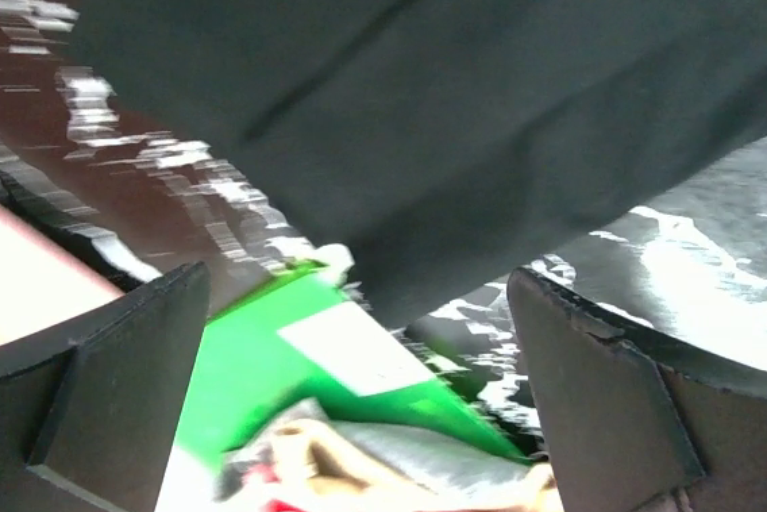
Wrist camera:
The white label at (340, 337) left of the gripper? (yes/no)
Yes.
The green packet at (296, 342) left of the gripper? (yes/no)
Yes.
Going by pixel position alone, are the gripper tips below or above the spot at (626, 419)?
The gripper tips appear above the spot at (626, 419) in the image.
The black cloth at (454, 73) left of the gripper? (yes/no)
No.
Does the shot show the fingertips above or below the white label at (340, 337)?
The fingertips appear above the white label at (340, 337) in the shot.
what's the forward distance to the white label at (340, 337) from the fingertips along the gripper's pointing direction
5.1 cm ahead.
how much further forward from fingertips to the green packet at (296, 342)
About 5.5 cm, forward only.
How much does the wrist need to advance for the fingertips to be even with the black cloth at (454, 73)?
About 9.0 cm.
